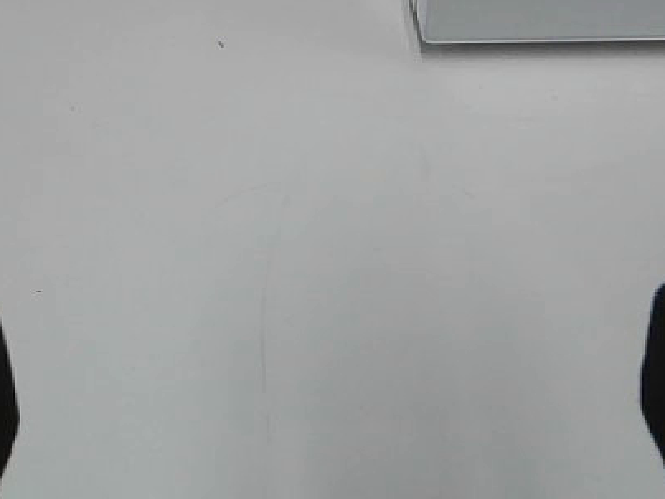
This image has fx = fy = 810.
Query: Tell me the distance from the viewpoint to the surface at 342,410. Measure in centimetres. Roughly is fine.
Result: It's roughly 39 centimetres from the lens.
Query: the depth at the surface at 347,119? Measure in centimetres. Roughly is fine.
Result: The surface at 347,119 sits about 50 centimetres away.
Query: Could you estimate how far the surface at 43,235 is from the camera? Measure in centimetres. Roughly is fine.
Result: 44 centimetres or so.
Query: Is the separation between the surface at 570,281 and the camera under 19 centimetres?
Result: No.
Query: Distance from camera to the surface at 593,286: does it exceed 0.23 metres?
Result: Yes.
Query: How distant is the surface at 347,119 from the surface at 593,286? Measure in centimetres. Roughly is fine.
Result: Looks like 17 centimetres.
